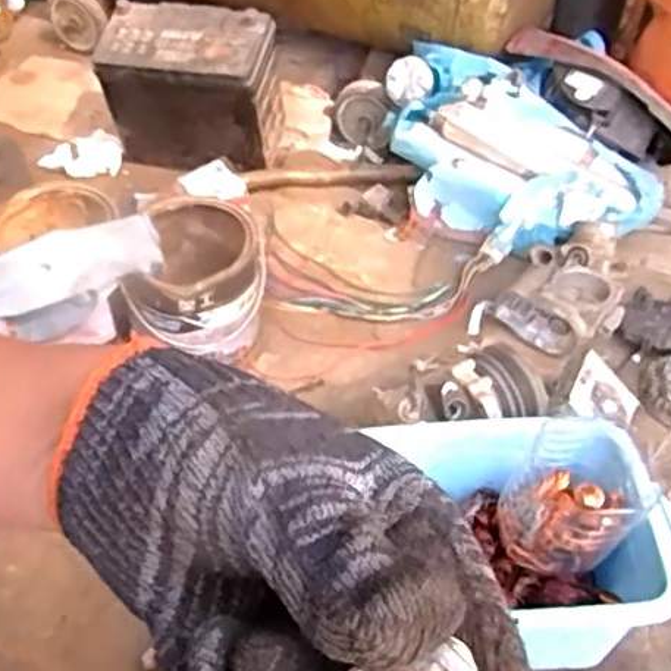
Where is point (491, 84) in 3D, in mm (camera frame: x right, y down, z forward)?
(197, -323, 1131)

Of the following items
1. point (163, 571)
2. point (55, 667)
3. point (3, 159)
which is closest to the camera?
point (163, 571)

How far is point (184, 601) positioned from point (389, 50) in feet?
3.809

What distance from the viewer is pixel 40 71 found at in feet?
4.871

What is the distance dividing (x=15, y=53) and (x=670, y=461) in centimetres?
130.4

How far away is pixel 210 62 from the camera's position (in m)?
1.120

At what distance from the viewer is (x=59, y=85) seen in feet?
4.777

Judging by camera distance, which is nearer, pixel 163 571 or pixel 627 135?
pixel 163 571

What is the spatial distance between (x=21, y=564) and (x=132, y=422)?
730mm

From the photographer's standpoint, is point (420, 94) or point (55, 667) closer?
point (55, 667)

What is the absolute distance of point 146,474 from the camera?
0.199 meters

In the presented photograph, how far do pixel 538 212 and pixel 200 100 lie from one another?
474 millimetres

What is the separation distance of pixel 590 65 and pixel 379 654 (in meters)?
1.097

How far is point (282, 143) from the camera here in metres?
1.326

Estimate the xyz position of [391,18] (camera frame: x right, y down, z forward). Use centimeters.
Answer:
(7.3, -44.4, 122.2)

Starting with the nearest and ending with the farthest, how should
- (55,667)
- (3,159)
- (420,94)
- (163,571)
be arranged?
(163,571)
(55,667)
(3,159)
(420,94)

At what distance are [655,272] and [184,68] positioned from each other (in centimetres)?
67.0

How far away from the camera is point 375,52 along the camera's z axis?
4.235 ft

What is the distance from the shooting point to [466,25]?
117.3 centimetres

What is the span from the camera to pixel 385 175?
4.044 ft

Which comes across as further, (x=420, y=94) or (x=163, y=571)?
(x=420, y=94)

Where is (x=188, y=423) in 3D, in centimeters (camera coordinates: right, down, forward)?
(-3.6, 2.2, 20.0)

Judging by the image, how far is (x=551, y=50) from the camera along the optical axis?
1.161 metres
